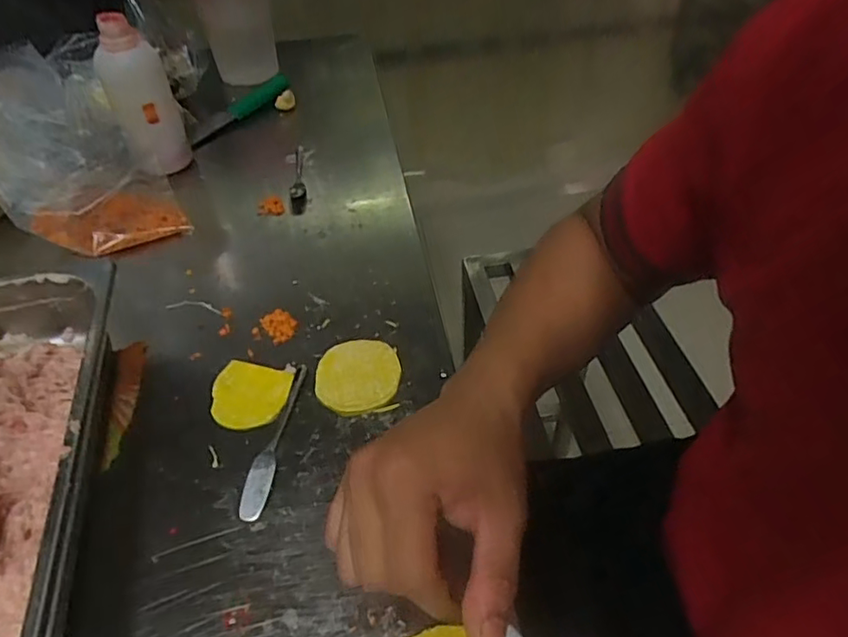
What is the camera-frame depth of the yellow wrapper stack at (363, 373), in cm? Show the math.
Edges: (315, 377), (401, 377)
True span across the line of sight ≈ 7.3 cm
Span in pixels = 401 − 315 = 86 px
Focal length ≈ 580 px
Depth = focal length × true span / span in pixels = 580 × 7.3 / 86 = 49.2 cm
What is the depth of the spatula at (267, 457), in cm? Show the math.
Edges: (298, 368), (250, 522)
True span across the line of sight ≈ 12.6 cm
Span in pixels = √((298 − 250)² + (522 − 368)²) = 161 px
Depth = focal length × true span / span in pixels = 580 × 12.6 / 161 = 45.4 cm
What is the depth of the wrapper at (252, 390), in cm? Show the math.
Edges: (211, 395), (289, 395)
True span across the line of sight ≈ 6.4 cm
Span in pixels = 289 − 211 = 78 px
Depth = focal length × true span / span in pixels = 580 × 6.4 / 78 = 47.6 cm
